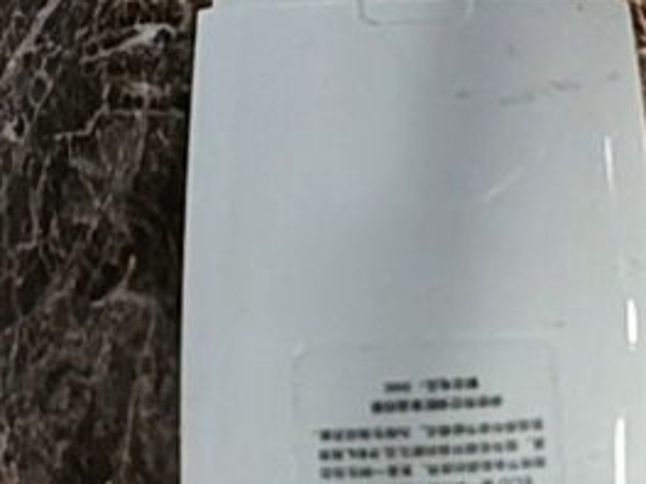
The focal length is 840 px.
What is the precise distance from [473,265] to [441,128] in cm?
1.6

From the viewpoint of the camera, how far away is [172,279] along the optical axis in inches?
4.38

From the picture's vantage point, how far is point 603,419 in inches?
3.33

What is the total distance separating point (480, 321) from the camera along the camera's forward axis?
0.290 feet

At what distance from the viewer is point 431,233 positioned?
9.1 cm

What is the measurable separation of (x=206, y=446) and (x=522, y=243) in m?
0.041

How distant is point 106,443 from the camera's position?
0.107 m

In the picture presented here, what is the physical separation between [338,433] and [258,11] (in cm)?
5.1

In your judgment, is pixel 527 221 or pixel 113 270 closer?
pixel 527 221

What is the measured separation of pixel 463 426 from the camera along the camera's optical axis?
86mm

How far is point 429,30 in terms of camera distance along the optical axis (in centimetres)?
9.7

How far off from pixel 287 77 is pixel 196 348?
33 millimetres

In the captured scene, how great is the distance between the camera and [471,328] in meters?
0.088

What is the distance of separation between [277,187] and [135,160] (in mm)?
30

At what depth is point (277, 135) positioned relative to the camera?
0.314 feet

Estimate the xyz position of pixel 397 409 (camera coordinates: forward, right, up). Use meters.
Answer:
(0.087, 0.008, -0.018)

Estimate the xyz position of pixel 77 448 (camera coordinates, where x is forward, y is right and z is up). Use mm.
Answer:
(108, -33, -28)

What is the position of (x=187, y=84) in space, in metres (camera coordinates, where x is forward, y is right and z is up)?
(0.117, -0.019, 0.022)

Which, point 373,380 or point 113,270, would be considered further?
point 113,270

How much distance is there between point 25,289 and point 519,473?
0.071 metres
